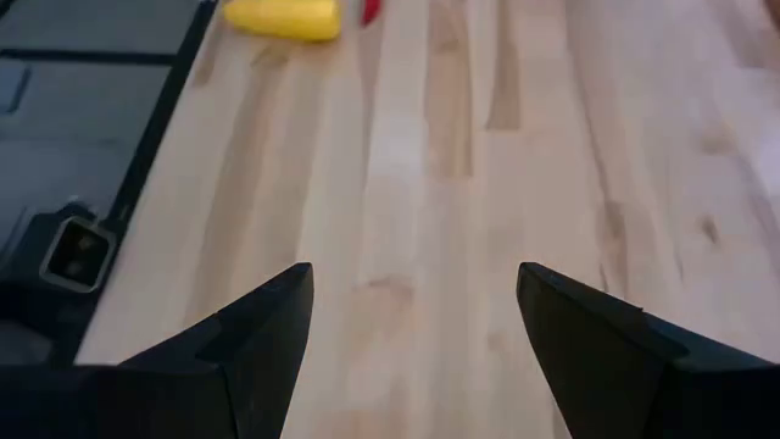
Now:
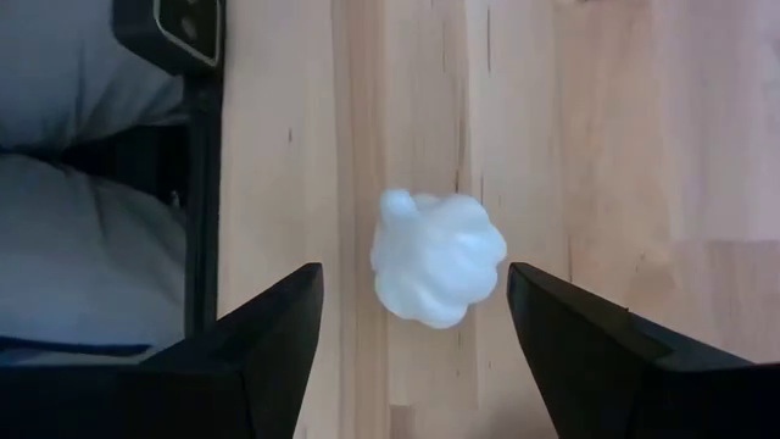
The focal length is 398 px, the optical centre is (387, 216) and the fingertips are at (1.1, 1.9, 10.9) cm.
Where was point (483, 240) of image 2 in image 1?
out of view
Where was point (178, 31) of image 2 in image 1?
[63, 272]
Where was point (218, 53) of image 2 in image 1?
[101, 277]
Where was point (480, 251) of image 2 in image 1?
out of view
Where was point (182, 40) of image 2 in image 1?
[64, 278]
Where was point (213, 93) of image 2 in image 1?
[83, 312]
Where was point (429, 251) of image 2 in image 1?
out of view
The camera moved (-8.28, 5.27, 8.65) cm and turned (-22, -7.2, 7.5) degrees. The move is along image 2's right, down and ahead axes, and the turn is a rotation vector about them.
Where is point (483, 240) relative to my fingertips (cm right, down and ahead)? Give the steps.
In image 1: out of view, so can't triangulate
Depth: about 16.3 cm
Right of the camera = (x - centre x) * depth / focal length = (483 - 387) * 16.3 / 398 = 3.9 cm
Down from the camera = (y - centre y) * depth / focal length = (240 - 216) * 16.3 / 398 = 1.0 cm
From the fingertips = (right, down, depth) - fingertips = (3.9, 1.0, 16.3) - (1.1, 1.9, 10.9) = (2.8, -0.9, 5.4) cm
If I closed now, would that point be between the fingertips? no
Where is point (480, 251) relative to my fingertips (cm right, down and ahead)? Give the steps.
In image 1: out of view, so can't triangulate
Depth: about 16.1 cm
Right of the camera = (x - centre x) * depth / focal length = (480 - 387) * 16.1 / 398 = 3.8 cm
Down from the camera = (y - centre y) * depth / focal length = (251 - 216) * 16.1 / 398 = 1.4 cm
From the fingertips = (right, down, depth) - fingertips = (3.8, 1.4, 16.1) - (1.1, 1.9, 10.9) = (2.7, -0.5, 5.2) cm
If I closed now, would that point be between the fingertips? no
